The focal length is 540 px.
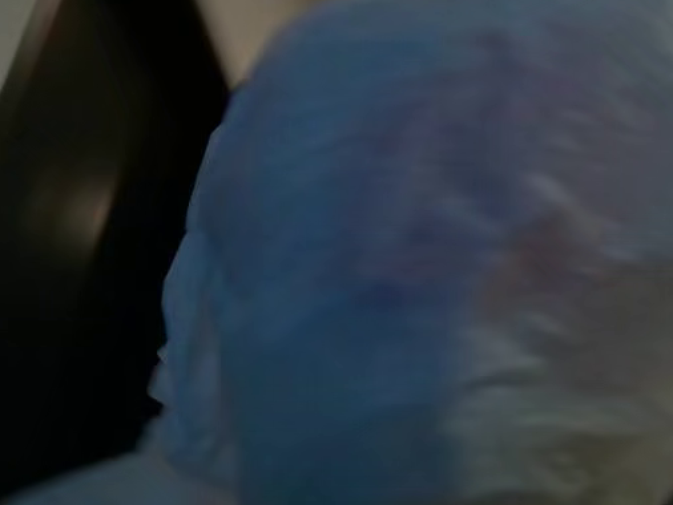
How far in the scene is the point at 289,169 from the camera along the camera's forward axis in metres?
0.097

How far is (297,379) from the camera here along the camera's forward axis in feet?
0.297

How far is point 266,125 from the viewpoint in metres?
0.102

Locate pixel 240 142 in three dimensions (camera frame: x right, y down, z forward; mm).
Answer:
(-19, -22, 108)

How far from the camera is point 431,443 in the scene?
0.281ft

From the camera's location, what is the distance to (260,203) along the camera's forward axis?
100 millimetres

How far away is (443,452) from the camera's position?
0.086m

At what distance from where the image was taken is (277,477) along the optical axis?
0.305 feet

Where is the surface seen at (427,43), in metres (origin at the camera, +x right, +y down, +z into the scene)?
(0.016, -0.037, 0.095)

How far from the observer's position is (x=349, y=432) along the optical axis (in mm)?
87

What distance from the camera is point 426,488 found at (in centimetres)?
8.6

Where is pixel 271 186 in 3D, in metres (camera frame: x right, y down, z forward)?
(-0.012, -0.012, 0.099)
